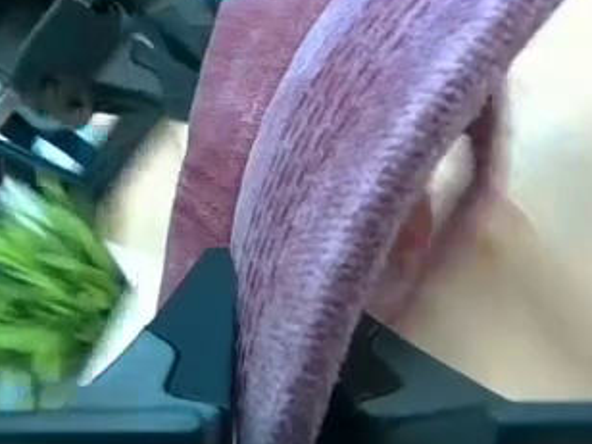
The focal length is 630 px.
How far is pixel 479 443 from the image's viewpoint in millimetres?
42

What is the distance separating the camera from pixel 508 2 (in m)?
0.065

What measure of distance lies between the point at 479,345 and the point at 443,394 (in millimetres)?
203

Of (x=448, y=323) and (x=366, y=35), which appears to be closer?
(x=366, y=35)

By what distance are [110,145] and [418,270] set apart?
38.7 centimetres

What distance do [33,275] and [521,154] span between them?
0.768ft

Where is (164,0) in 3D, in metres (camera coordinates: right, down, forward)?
(-0.038, -0.065, 0.175)

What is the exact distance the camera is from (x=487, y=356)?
25.2 centimetres

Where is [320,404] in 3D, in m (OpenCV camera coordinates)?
(0.002, 0.019, 0.069)

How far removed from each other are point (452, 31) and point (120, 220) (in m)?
0.511

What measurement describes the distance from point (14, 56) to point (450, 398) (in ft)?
0.475

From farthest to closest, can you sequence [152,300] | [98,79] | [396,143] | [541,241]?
[152,300] → [541,241] → [98,79] → [396,143]

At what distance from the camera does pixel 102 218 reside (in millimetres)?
580

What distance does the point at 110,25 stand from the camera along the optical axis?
0.163m

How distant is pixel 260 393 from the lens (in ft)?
0.233

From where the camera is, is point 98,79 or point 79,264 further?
point 79,264

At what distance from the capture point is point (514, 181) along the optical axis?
27.1 centimetres

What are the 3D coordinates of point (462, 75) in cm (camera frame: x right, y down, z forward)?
(1.6, -1.5, 6.4)

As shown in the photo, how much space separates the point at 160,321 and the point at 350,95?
3.6 cm

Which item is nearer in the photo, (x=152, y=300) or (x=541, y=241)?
(x=541, y=241)

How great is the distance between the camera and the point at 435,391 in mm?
64

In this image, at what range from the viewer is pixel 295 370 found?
6.7 cm

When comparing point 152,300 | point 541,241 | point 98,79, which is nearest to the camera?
point 98,79
